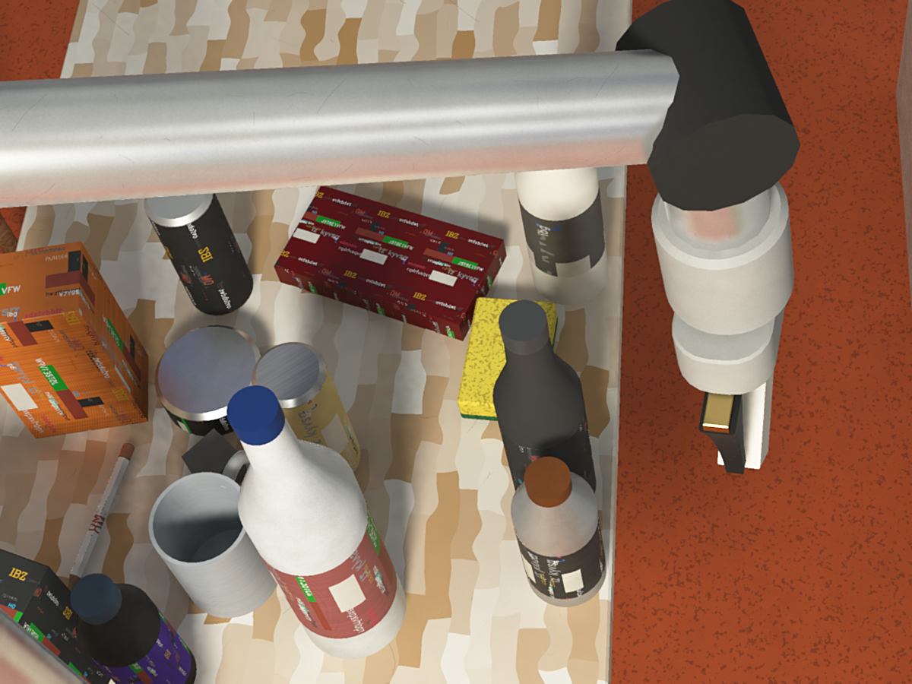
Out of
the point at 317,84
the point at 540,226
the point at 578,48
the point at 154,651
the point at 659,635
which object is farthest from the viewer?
the point at 659,635

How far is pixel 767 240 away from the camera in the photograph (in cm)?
67.8

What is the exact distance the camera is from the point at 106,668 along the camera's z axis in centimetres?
110.4

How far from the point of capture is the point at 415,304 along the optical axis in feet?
4.225

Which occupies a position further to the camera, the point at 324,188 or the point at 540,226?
the point at 324,188

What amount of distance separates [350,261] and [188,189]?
0.743 metres

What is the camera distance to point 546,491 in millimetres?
1053

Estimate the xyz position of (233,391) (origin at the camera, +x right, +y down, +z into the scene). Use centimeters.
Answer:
(-16.9, 3.7, 125.8)

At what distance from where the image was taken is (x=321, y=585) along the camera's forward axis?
1058mm

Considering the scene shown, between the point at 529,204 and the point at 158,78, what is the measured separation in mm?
647

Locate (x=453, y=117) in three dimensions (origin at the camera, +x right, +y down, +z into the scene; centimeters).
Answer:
(-0.1, -7.9, 58.4)

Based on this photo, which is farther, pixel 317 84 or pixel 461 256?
pixel 461 256

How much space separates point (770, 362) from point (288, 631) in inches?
22.02

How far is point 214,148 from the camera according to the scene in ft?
1.852

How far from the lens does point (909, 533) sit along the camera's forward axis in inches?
84.97

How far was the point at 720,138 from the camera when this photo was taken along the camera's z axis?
60.2cm

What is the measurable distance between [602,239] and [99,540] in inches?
17.44
